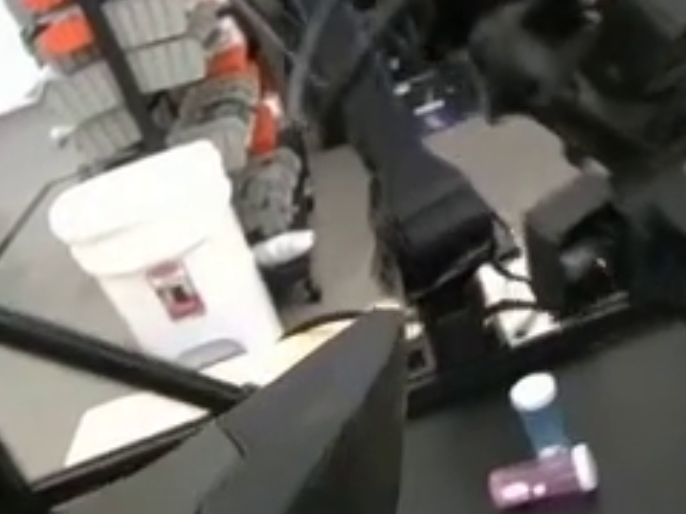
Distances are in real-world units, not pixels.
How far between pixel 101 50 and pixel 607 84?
2368mm

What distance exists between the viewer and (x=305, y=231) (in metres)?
3.024

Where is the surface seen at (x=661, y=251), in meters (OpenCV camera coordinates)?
(0.117, -0.002, 0.330)

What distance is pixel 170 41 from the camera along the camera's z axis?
8.549 feet

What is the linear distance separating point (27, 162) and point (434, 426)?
4.583 meters

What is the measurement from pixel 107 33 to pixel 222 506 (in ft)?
8.654

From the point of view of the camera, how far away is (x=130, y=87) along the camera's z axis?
2617mm

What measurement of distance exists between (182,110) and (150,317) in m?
0.683

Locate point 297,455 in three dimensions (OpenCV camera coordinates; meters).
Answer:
(-0.003, 0.014, 0.070)

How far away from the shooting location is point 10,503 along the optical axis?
2.403ft

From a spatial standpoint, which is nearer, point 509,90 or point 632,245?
point 632,245

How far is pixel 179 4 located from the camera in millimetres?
2627

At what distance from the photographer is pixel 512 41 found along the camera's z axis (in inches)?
15.66

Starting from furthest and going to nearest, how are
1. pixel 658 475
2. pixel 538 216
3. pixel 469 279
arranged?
pixel 469 279
pixel 658 475
pixel 538 216

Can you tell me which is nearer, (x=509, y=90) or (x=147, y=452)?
(x=509, y=90)

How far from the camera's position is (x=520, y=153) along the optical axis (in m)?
3.379

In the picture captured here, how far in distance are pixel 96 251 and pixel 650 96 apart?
2229 mm

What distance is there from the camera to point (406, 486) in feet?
2.106

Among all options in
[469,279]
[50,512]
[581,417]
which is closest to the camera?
[581,417]

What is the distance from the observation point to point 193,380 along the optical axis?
70.1 centimetres

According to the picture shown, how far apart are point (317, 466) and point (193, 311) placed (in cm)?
254.2

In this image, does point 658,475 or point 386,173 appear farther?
point 386,173

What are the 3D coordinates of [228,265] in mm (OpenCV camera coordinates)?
(-295, 17, 2548)
